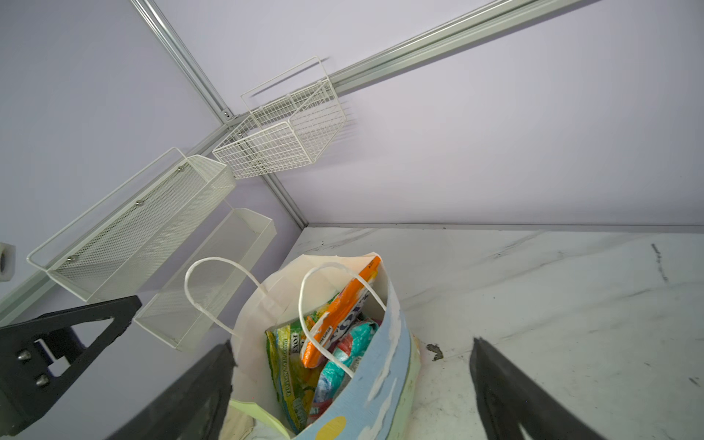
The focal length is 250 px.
Operator: Less than 450 mm between the lens and the spot at column 290, row 362?
[1] No
[2] Yes
Robot: [2] Yes
Operator: Which is farther from the spot the photo was taken from, the spot at column 308, row 222 or the spot at column 603, row 347?
[1] the spot at column 603, row 347
[2] the spot at column 308, row 222
Robot: [2] the spot at column 308, row 222
Operator: Would the spot at column 397, row 41 be farther from the viewpoint than the spot at column 506, row 33?
[1] No
[2] Yes
Robot: [2] Yes
Operator: How far are the spot at column 506, row 33 and the spot at column 308, row 222 from each other?
[1] 289 mm
[2] 178 mm
[3] 467 mm
[4] 756 mm
Robot: [4] 756 mm
Operator: How far is the spot at column 63, row 198 from me, looking through this camera?
[1] 1006 mm
[2] 468 mm
[3] 217 mm
[4] 101 mm
Robot: [2] 468 mm
Operator: depth of the spot at column 265, row 30
[1] 494 mm
[2] 281 mm
Robot: [1] 494 mm
Operator: Using depth, how far is the spot at column 63, row 198 from the spot at column 603, row 347?
[1] 209 mm
[2] 937 mm
[3] 443 mm
Robot: [2] 937 mm
